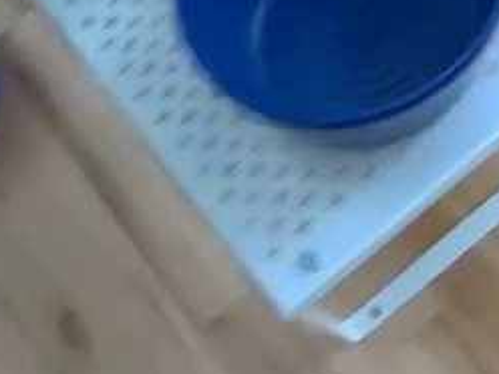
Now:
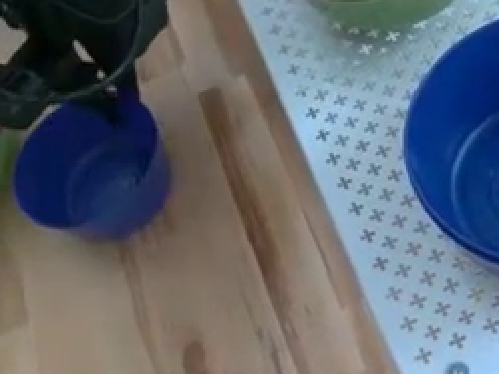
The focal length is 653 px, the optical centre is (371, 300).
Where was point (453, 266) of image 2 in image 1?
[280, 149]
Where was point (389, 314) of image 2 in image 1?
[228, 219]
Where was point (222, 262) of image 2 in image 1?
[69, 219]
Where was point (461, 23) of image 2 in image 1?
out of view
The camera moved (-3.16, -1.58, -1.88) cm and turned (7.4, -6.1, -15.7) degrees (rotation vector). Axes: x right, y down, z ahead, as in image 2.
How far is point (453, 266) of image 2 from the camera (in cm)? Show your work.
Match in image 1: (280, 149)
Lens distortion: small
With the camera's turn undone = (280, 149) rotated by (-7.4, 6.1, 15.7) degrees = (382, 226)
Parallax in x = 382 - 453 = -71 px
Pixels from centre = 382 - 371 = 11 px
Depth = (focal length * move right - pixels from centre * move ahead) / parallax = (653 * (-3.16) - 11 * (-1.88)) / (-71) = (-2063.48 - (-20.68)) / (-71) = -2042.8 / (-71) = 28.8 cm
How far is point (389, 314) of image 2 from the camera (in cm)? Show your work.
Match in image 1: (228, 219)
Lens distortion: small
With the camera's turn undone = (228, 219) rotated by (-7.4, 6.1, 15.7) degrees = (315, 278)
Parallax in x = 315 - 389 = -74 px
Pixels from centre = 315 - 371 = -56 px
Depth = (focal length * move right - pixels from centre * move ahead) / parallax = (653 * (-3.16) - (-56) * (-1.88)) / (-74) = (-2063.48 - 105.28) / (-74) = -2168.76 / (-74) = 29.3 cm
